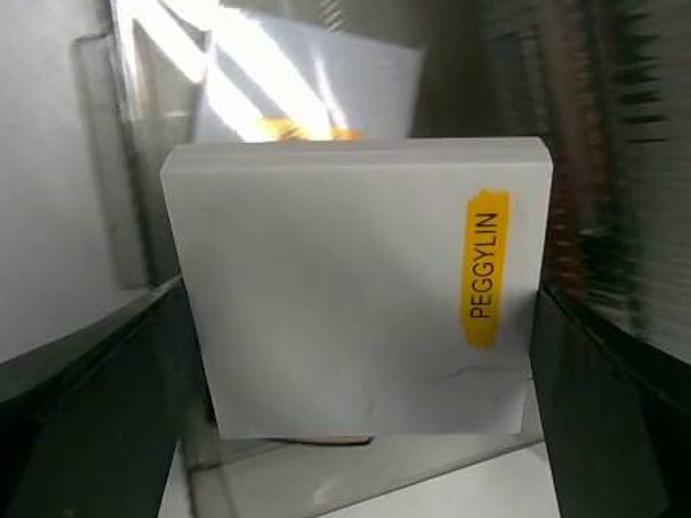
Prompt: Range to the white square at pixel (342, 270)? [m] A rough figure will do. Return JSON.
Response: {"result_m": 0.13}

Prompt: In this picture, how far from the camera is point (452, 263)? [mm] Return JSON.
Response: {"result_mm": 129}

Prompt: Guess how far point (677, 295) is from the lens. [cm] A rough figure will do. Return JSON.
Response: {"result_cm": 14}

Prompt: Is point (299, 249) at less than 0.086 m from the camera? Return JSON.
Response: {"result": false}

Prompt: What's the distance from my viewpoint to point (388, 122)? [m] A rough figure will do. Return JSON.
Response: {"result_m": 0.23}

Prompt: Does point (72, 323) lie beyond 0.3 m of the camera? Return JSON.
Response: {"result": false}

